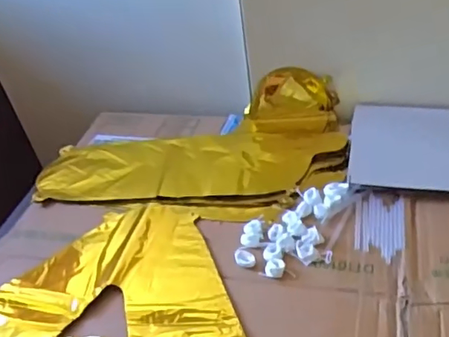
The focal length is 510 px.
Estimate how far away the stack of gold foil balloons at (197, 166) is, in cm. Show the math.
Edges: (34, 200), (333, 90)
Actual size ≈ 43.4 cm
Size in pixels = √((333 - 34)² + (200 - 90)²) = 319 px
Distance from the camera = focal length × actual size / size in pixels = 510 × 43.4 / 319 = 69.4 cm
